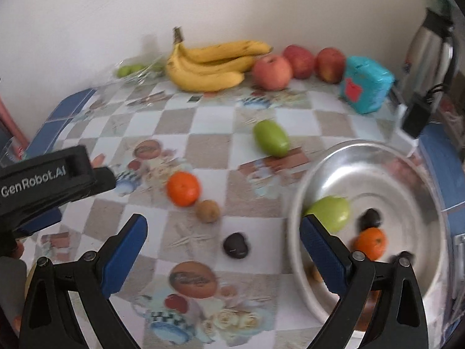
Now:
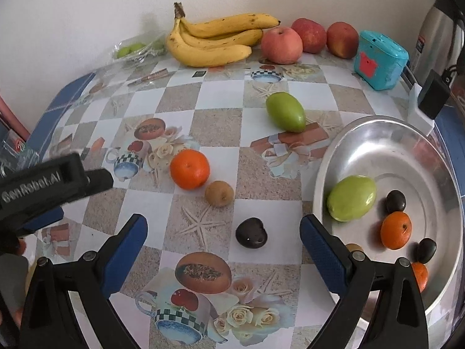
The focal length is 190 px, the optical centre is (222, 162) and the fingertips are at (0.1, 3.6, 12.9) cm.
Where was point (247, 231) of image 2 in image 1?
[232, 244]
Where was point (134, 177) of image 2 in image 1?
[132, 193]
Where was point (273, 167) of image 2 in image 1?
[257, 188]
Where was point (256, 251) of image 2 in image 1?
[240, 262]
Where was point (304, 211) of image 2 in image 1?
[284, 228]
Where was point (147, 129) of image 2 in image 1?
[145, 150]
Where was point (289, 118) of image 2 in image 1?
[273, 144]
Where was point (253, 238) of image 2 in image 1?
[238, 250]
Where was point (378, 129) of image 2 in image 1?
[358, 152]
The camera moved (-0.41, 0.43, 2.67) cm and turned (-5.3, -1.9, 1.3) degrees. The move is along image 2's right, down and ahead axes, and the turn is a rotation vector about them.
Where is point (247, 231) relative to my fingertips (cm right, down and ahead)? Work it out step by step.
In image 1: (232, 244)
Lens distortion: small
Without the rotation = (232, 244) rotated by (5.3, 1.9, -1.3) degrees = (239, 224)
Parallax in x = 239 − 247 = -8 px, too small to triangulate
Estimated depth ≈ 14.9 cm
Right of the camera ≈ 2.1 cm
Down from the camera ≈ 5.7 cm
Offset = (right, down, depth) − fingertips = (2.1, 5.7, 14.9) − (0.1, 3.6, 12.9) = (2.0, 2.1, 2.0) cm
Would the fingertips close on that exact spot? no
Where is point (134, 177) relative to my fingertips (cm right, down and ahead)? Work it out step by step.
In image 1: (132, 193)
Lens distortion: small
Without the rotation = (132, 193) rotated by (5.3, 1.9, -1.3) degrees = (141, 177)
Parallax in x = 141 − 134 = 7 px, too small to triangulate
Estimated depth ≈ 22.2 cm
Right of the camera ≈ -11.1 cm
Down from the camera ≈ 1.9 cm
Offset = (right, down, depth) − fingertips = (-11.1, 1.9, 22.2) − (0.1, 3.6, 12.9) = (-11.2, -1.7, 9.3) cm
Would the fingertips close on that exact spot? no
